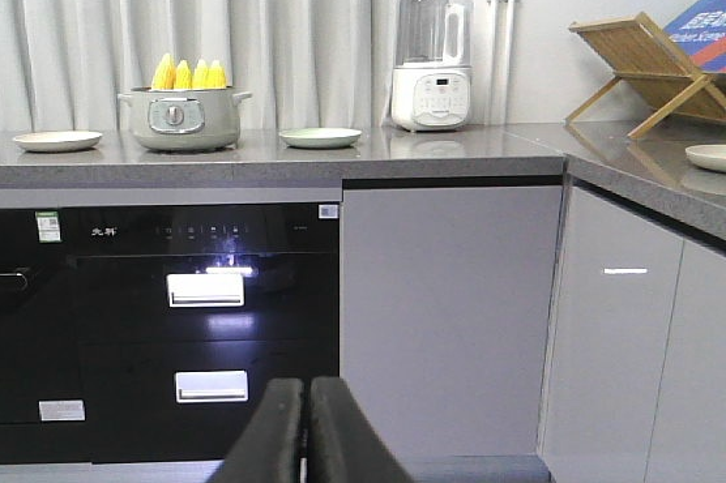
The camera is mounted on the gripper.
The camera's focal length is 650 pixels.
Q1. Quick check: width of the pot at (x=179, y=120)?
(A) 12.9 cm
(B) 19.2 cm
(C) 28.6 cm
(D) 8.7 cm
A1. A

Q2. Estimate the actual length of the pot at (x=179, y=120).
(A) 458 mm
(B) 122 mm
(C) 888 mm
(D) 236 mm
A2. D

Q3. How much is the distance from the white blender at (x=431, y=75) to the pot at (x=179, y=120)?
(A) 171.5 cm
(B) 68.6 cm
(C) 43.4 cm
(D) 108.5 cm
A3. B

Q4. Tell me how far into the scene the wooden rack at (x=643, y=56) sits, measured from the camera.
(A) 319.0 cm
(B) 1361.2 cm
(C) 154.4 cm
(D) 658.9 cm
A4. C

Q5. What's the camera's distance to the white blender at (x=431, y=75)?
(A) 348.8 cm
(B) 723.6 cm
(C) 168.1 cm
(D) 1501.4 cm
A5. C

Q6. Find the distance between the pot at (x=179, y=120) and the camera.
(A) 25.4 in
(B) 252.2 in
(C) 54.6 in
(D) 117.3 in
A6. C

